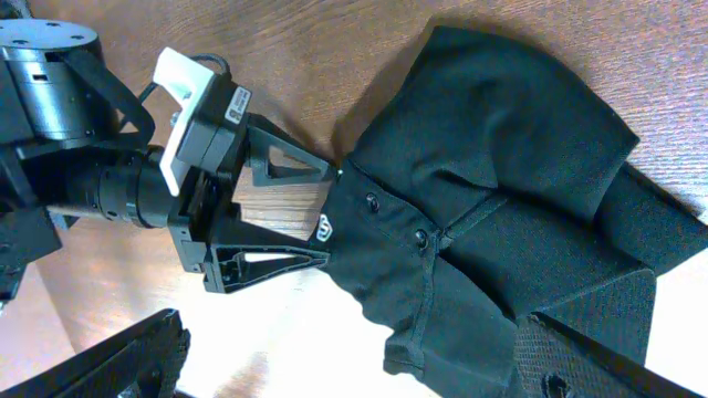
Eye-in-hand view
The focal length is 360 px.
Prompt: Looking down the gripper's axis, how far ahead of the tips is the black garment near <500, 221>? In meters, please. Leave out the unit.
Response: 0.102

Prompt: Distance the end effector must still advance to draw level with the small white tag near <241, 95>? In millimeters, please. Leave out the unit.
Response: 138

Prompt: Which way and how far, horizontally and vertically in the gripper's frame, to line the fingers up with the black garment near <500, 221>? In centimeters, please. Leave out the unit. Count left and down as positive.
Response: (-8.2, 2.2)

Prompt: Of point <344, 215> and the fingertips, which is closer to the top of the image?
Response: point <344, 215>

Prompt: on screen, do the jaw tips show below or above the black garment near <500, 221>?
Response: below

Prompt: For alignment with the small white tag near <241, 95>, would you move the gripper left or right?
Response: left

